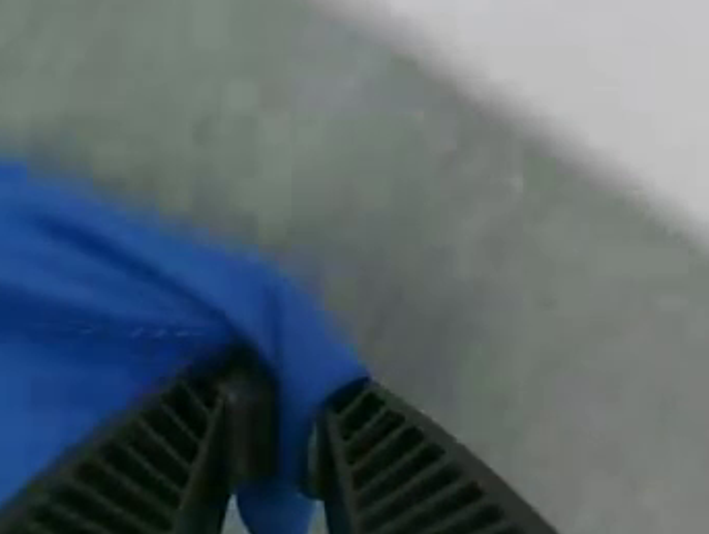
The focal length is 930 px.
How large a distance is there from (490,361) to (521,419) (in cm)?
2.4

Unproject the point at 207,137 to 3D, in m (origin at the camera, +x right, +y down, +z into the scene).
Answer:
(-0.048, -0.043, 0.305)

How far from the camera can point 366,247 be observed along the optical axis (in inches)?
12.79

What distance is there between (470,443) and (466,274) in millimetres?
61

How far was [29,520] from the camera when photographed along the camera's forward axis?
0.09 metres

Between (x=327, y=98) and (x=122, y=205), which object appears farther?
(x=327, y=98)

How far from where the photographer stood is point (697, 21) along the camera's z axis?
347mm

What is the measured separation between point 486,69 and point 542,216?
0.06 m

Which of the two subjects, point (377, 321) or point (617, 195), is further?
point (617, 195)

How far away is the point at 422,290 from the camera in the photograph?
0.33 m

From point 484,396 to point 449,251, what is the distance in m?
0.05

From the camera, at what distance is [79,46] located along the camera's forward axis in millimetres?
291

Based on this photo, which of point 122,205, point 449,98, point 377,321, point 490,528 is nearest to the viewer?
point 490,528

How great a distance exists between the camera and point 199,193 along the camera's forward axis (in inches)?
11.78

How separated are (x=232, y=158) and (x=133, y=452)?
0.21 meters

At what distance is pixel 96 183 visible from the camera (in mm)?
284

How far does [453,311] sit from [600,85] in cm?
11.7

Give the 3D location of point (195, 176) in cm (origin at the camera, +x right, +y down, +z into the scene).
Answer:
(-5.2, -2.9, 30.0)

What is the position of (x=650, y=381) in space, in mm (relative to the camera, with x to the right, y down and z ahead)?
(117, 45, 376)

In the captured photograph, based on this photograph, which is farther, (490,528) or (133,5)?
(133,5)

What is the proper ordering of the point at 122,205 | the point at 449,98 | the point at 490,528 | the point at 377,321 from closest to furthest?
1. the point at 490,528
2. the point at 122,205
3. the point at 377,321
4. the point at 449,98

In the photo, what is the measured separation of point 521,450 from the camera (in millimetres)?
338

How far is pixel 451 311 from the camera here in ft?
1.10
